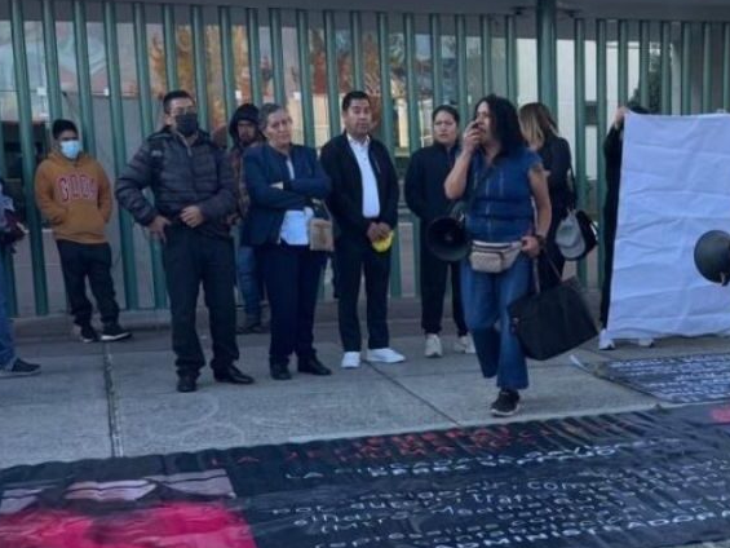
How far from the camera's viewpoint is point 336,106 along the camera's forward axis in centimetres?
1009

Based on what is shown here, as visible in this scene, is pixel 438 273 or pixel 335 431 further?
pixel 438 273

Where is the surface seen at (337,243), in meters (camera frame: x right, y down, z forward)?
(-0.17, -0.20, 7.42)

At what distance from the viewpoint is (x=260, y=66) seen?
10040 mm

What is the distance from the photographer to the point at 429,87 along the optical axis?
10.2 meters

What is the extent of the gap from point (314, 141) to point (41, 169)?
231 centimetres

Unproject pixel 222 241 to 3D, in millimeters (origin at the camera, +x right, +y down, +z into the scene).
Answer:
(-847, -194, 6898)

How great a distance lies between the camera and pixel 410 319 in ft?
33.4

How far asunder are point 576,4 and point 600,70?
0.66 m

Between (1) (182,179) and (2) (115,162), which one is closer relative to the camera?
(1) (182,179)

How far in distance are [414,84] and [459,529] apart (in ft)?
22.2

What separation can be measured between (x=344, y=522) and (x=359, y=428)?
1629 mm

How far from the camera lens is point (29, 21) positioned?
9836 millimetres

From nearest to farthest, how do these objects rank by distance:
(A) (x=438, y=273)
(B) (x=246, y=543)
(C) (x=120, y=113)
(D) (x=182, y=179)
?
1. (B) (x=246, y=543)
2. (D) (x=182, y=179)
3. (A) (x=438, y=273)
4. (C) (x=120, y=113)

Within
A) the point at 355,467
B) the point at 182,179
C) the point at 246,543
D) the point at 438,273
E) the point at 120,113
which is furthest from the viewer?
the point at 120,113

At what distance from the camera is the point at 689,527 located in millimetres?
3830

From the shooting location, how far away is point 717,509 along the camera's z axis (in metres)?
4.01

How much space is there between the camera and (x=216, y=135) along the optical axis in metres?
9.69

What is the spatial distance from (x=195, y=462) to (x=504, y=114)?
235 cm

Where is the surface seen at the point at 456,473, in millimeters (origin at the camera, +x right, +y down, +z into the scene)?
(394, 864, 4702)

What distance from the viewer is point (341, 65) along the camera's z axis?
10079mm

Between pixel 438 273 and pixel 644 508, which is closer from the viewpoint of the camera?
pixel 644 508

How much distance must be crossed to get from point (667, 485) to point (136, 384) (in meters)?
3.95
